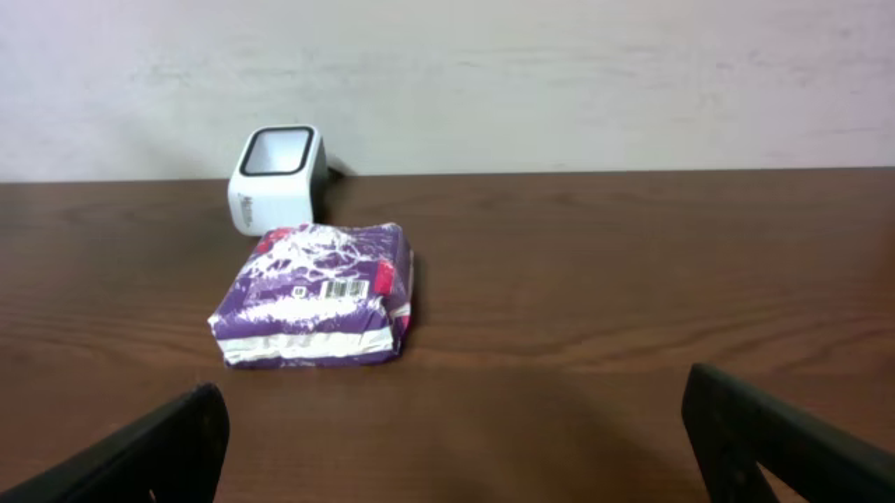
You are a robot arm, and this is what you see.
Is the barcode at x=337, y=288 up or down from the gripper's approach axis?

You'd move down.

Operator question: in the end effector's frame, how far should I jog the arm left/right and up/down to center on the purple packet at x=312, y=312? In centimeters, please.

It's 8.8cm to the left and 9.1cm down.

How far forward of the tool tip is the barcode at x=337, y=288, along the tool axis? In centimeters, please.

About 20.0cm, forward only.

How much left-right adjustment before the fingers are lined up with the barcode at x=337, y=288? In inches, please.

Around 2.9in to the left.

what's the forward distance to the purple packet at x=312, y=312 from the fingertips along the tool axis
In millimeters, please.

183mm ahead.

